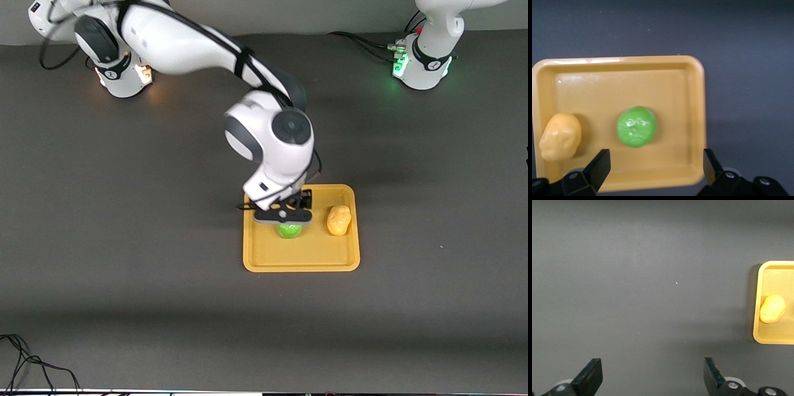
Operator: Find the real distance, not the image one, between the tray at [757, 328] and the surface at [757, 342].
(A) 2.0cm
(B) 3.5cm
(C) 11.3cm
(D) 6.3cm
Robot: D
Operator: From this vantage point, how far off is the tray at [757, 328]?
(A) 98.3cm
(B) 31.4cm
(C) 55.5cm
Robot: C
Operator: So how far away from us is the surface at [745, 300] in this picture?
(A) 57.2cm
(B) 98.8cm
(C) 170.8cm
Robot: A
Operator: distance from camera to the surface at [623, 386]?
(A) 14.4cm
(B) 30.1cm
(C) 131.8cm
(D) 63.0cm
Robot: D
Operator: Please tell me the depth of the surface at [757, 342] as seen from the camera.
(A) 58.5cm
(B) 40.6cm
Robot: A
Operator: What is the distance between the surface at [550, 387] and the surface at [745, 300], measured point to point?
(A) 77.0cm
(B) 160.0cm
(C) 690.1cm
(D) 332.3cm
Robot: A
